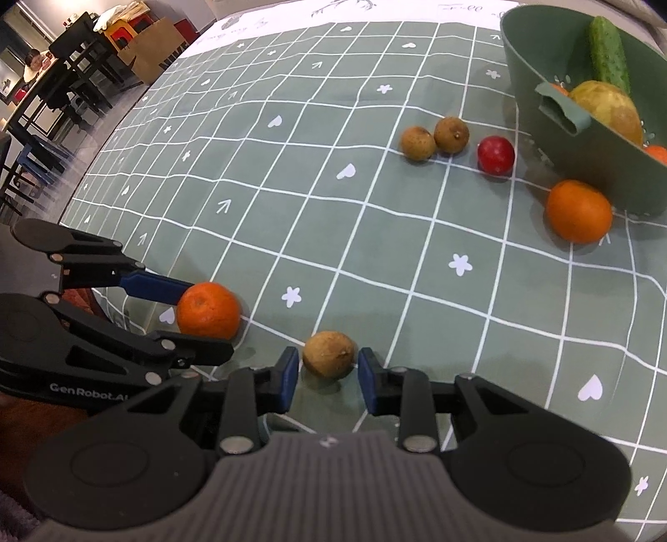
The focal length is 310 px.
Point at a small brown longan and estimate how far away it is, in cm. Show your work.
Position in the image: (330, 355)
Edges: (322, 379), (334, 331)
Size in pixels = √((334 - 322)² + (379 - 331)²) = 49 px
Actual size ≈ 2.7 cm
Distance = focal length × actual size / size in pixels = 310 × 2.7 / 49 = 17.1 cm
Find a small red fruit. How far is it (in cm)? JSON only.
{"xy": [496, 154], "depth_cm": 17.0}
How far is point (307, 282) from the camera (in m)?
0.202
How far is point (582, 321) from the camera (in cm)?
13.4
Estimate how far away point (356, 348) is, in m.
0.177
